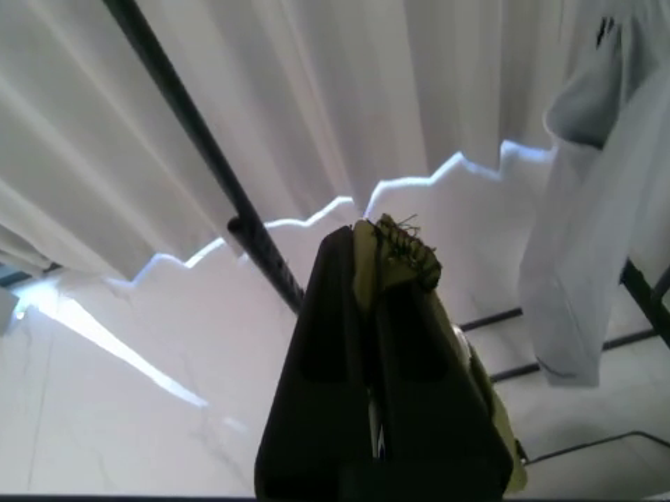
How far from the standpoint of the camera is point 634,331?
1057 mm

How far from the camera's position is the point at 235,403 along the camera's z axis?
117.7 cm

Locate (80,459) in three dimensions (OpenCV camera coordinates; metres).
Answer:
(-0.697, 0.572, 1.192)

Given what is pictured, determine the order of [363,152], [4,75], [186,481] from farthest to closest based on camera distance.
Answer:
1. [363,152]
2. [186,481]
3. [4,75]

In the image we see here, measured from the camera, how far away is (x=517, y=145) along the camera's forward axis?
4.568 feet

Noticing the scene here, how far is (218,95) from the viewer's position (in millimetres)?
1064

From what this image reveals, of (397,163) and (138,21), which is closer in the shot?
(138,21)

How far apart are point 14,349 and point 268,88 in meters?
1.201

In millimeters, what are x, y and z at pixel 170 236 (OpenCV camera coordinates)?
(-510, -45, 1383)

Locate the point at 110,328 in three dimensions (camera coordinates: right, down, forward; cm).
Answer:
(-70.7, 24.5, 138.8)

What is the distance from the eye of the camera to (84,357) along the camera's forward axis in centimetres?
135.5

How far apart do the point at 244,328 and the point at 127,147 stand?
1.901ft

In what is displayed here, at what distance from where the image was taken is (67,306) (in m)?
1.469

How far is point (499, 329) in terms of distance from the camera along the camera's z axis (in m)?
1.121

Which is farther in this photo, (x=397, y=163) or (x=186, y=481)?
(x=397, y=163)

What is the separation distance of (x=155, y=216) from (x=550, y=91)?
3.753ft

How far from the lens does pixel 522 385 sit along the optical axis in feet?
3.431

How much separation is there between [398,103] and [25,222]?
43.17 inches

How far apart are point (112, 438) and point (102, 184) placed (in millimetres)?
694

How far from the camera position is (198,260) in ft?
4.735

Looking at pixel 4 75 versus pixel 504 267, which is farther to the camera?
pixel 504 267

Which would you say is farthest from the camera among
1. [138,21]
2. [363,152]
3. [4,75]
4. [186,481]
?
[363,152]

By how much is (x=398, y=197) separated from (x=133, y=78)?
0.800 meters
